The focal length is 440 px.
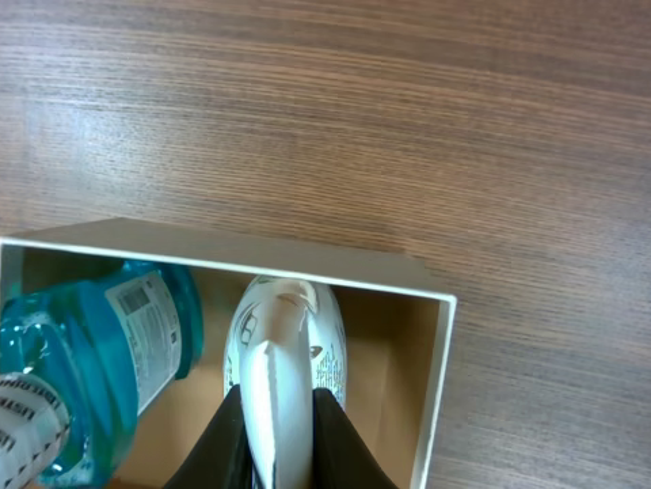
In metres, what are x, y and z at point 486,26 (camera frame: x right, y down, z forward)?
(0.090, -0.123, 0.255)

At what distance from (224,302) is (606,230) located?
23.2 cm

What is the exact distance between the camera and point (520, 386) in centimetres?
28.2

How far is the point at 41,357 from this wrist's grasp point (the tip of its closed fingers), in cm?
9.8

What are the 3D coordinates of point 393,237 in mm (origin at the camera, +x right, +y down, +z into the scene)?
(41, -4, 271)

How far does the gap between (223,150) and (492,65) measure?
16.4 cm

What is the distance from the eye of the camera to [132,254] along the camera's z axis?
0.167 m

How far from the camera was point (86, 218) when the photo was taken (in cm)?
27.0

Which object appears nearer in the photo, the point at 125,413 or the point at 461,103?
the point at 125,413

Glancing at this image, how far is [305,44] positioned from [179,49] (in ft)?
0.249

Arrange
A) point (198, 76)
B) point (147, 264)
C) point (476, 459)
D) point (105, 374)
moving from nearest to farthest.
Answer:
point (105, 374)
point (147, 264)
point (198, 76)
point (476, 459)

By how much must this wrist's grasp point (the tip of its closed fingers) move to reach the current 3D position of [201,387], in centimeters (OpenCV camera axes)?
(-7.3, 5.9, 18.7)

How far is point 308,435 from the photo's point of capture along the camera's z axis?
74 millimetres

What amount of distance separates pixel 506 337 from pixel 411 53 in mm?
179

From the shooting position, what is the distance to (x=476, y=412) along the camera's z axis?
0.284 m

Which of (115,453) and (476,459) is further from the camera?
(476,459)

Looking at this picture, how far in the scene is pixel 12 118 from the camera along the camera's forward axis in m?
0.262

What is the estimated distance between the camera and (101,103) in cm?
26.1

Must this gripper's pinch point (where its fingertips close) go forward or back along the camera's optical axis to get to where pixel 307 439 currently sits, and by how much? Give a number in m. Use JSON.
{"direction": "back", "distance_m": 0.021}

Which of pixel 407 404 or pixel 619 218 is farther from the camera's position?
pixel 619 218

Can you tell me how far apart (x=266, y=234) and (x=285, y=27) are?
12.2 centimetres

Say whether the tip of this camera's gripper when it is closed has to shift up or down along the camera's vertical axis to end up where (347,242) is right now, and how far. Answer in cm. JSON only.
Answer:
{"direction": "up", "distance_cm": 3.6}

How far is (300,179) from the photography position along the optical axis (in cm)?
26.6

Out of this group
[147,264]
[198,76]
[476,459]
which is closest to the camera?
[147,264]

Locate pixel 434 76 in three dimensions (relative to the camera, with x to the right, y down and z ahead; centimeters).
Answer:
(6.2, -9.7, 25.8)

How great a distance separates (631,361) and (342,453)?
0.935ft

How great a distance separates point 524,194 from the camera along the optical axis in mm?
267
